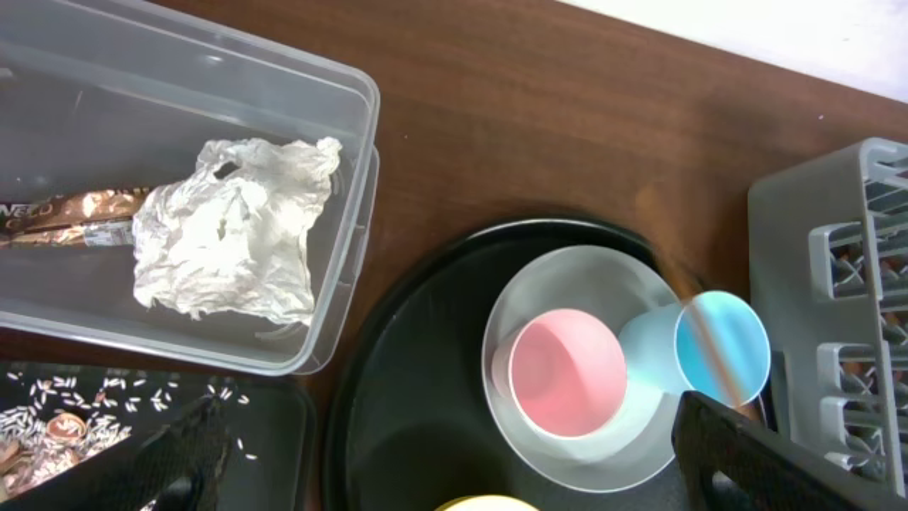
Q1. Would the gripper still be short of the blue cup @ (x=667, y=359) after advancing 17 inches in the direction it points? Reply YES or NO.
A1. NO.

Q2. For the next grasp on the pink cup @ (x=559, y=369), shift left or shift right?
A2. Right.

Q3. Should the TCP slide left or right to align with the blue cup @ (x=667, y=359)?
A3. Right.

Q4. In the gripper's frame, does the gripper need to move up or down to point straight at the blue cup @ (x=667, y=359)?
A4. Down.

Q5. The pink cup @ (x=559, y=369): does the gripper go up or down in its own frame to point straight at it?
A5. Down.

